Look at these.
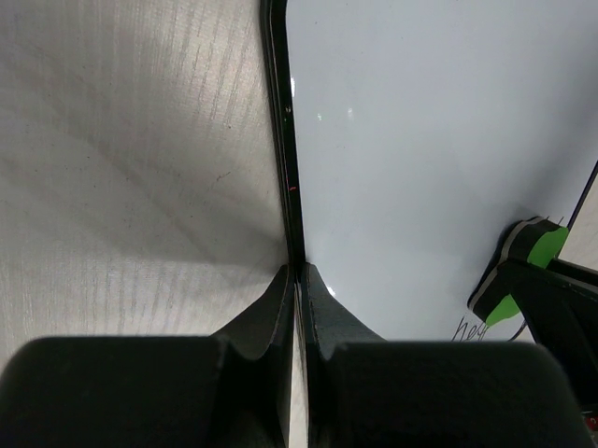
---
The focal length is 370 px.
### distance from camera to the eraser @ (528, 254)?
approx. 20.4 cm

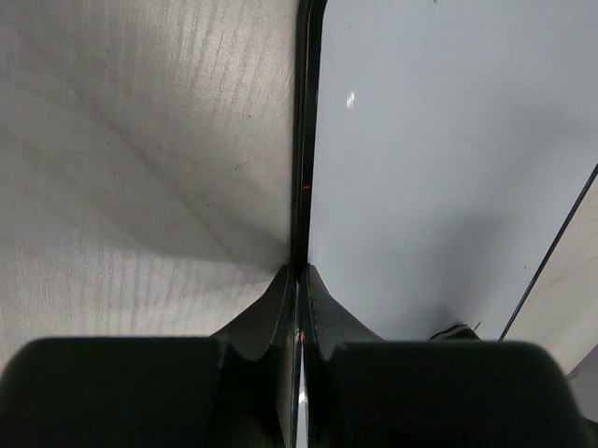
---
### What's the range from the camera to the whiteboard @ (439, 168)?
approx. 14.5 cm

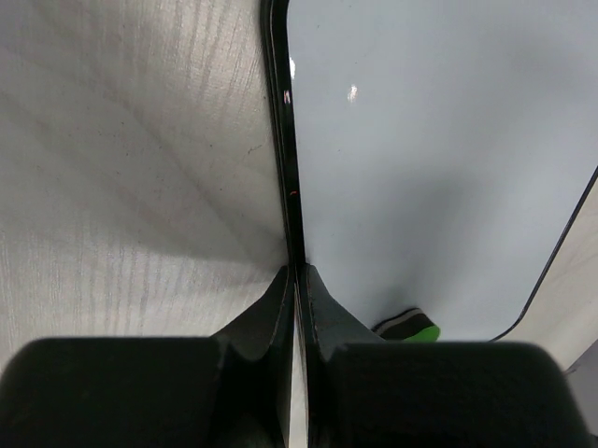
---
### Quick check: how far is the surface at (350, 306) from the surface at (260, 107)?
approx. 11.2 cm

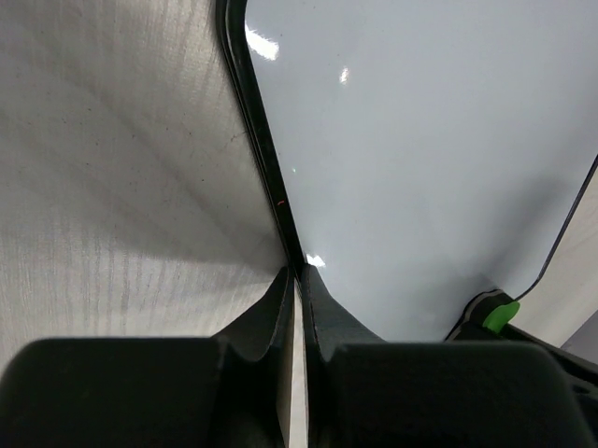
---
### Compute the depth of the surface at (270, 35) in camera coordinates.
approx. 9.1 cm

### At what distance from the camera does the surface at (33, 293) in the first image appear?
approx. 10.5 cm

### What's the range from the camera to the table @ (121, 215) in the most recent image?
approx. 10.0 cm

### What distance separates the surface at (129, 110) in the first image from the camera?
approx. 9.1 cm

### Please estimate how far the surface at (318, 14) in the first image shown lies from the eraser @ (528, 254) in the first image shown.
approx. 18.0 cm

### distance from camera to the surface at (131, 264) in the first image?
approx. 11.4 cm

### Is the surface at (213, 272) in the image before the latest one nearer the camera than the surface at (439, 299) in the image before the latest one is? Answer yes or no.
yes

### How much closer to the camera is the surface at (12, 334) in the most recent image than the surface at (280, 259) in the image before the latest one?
3.4 cm

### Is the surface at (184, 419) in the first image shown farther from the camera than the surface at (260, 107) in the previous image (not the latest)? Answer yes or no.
no

